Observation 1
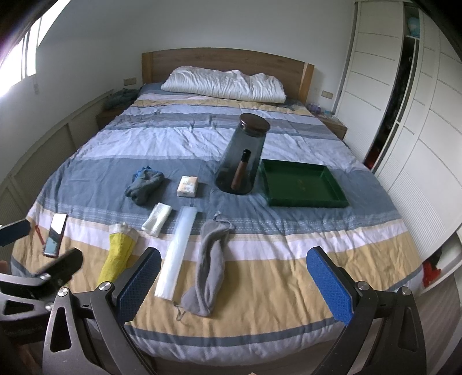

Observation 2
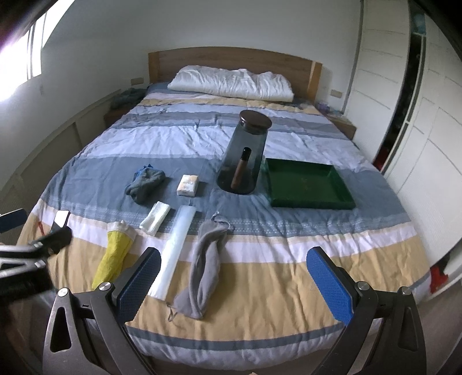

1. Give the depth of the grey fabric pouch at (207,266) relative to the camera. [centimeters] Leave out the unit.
37.8
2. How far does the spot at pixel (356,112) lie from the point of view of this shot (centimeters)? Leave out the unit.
158.0
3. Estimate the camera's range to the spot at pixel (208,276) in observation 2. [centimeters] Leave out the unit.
35.8
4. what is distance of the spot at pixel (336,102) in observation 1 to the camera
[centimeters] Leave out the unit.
184.6
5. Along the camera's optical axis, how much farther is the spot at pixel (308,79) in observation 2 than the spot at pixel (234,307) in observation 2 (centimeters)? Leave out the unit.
122.6
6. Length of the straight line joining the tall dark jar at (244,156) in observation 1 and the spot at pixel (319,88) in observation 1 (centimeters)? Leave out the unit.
205.0
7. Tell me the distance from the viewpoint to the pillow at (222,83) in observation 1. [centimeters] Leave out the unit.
131.3
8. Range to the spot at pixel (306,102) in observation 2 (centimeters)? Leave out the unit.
153.4
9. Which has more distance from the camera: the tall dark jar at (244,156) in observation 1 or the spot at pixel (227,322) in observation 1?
tall dark jar at (244,156) in observation 1
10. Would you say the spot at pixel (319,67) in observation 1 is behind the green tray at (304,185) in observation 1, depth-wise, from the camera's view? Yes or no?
Yes.
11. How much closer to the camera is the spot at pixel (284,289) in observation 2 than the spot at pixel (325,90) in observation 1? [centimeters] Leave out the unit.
139.0
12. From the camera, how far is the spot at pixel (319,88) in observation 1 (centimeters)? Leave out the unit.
175.0
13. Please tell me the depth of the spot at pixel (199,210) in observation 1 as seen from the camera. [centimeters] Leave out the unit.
54.4
